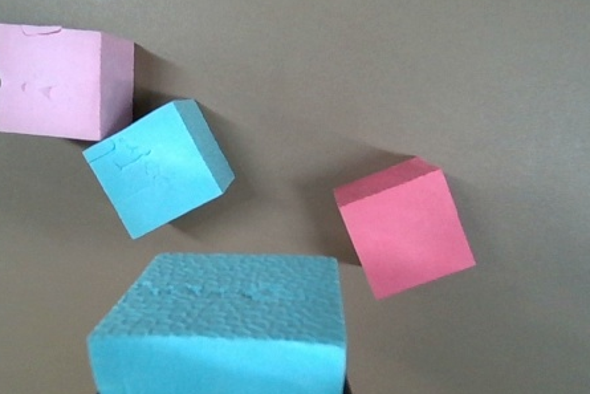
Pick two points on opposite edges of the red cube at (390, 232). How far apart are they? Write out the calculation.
Physical span ≈ 6.0 cm
Opposite edges: (354, 248), (455, 206)
Span in the image = √((455 - 354)² + (248 - 206)²) = 109 px
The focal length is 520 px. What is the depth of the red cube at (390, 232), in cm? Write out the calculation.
Distance = focal length · physical span / span in the image = 520 · 6.0 / 109 = 28.6 cm
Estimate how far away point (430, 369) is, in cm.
36.5
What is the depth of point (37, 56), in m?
0.283
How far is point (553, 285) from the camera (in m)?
0.345
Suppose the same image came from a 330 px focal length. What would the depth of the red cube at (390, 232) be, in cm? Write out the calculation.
Distance = focal length · physical span / span in the image = 330 · 6.0 / 109 = 18.2 cm
